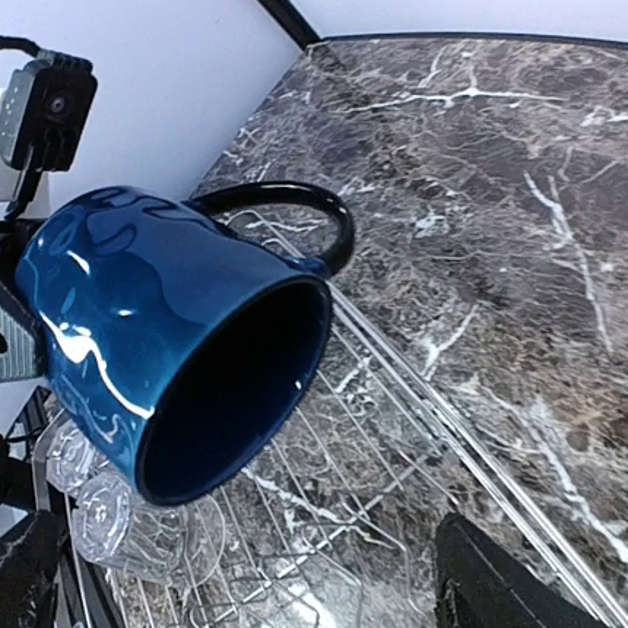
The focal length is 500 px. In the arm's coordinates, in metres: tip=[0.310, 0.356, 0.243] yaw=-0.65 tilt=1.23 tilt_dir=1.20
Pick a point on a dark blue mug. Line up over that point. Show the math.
Dark blue mug: at (186, 333)
Where the gripper would land: (498, 576)
Offset right in the image ≈ -0.010 m
Offset up in the image ≈ 0.051 m
Image right, in the arm's axes = (cos(yaw), sin(yaw)) = (cos(-0.65), sin(-0.65)) = (0.796, -0.605)
Image up, in the arm's axes = (-sin(yaw), cos(yaw)) = (0.605, 0.796)
Move = offset right × image right + offset up × image up = -0.010 × (0.796, -0.605) + 0.051 × (0.605, 0.796) = (0.023, 0.047) m
Target = tip + move = (0.310, 0.356) + (0.023, 0.047) = (0.333, 0.403) m
Length of the move = √(0.023² + 0.047²) = 0.052 m
Lined up already (within 0.02 m)? 0.052 ≥ 0.02, so no
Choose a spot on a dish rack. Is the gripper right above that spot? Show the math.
Dish rack: at (322, 539)
Where the gripper would land: (498, 576)
Offset right in the image ≈ -0.120 m
Offset up in the image ≈ 0.049 m
Image right, in the arm's axes = (cos(yaw), sin(yaw)) = (cos(-0.65), sin(-0.65)) = (0.796, -0.605)
Image up, in the arm's axes = (-sin(yaw), cos(yaw)) = (0.605, 0.796)
Move = offset right × image right + offset up × image up = -0.120 × (0.796, -0.605) + 0.049 × (0.605, 0.796) = (-0.066, 0.112) m
Target = tip + move = (0.310, 0.356) + (-0.066, 0.112) = (0.244, 0.468) m
Length of the move = √((-0.066)² + 0.112²) = 0.130 m
Lined up (within 0.02 m)? 0.130 ≥ 0.02, so no
